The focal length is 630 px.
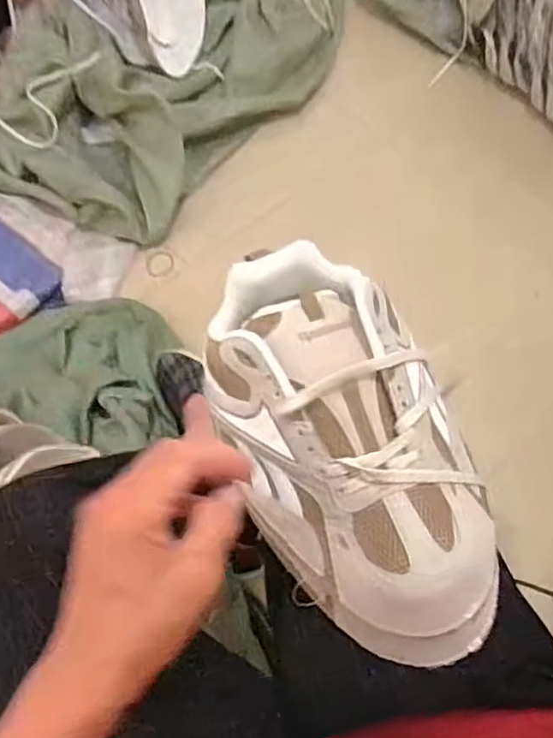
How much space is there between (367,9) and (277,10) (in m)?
0.266

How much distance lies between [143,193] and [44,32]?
41.1 cm

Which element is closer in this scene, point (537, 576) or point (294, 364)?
point (294, 364)

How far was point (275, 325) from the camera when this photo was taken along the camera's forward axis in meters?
0.413

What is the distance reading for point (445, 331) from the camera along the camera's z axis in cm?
104.0

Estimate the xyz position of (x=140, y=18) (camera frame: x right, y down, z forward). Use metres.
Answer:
(-0.262, -0.695, 1.430)

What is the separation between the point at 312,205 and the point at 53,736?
3.357 ft

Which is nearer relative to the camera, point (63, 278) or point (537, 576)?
point (537, 576)

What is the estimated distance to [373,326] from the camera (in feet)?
1.347

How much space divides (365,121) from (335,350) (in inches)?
37.59

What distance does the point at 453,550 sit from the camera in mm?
370

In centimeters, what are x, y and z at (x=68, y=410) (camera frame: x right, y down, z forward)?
(-28.7, 6.5, 92.5)

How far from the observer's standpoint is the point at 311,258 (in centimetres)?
46.6

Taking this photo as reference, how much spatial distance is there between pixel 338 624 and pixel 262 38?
1291 millimetres

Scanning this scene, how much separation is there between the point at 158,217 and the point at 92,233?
0.125m

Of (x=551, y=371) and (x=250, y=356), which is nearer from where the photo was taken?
(x=250, y=356)

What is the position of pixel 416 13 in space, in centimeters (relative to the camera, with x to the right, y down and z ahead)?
(32.1, -77.7, 148.8)

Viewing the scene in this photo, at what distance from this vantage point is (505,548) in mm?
884

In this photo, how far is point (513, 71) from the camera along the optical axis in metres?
1.356

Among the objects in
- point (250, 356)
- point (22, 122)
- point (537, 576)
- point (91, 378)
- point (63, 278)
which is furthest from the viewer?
point (22, 122)

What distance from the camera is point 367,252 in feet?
3.569

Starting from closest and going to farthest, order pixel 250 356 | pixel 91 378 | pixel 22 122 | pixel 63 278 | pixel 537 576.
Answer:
pixel 250 356
pixel 537 576
pixel 91 378
pixel 63 278
pixel 22 122

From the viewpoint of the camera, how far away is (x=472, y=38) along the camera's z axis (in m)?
1.400
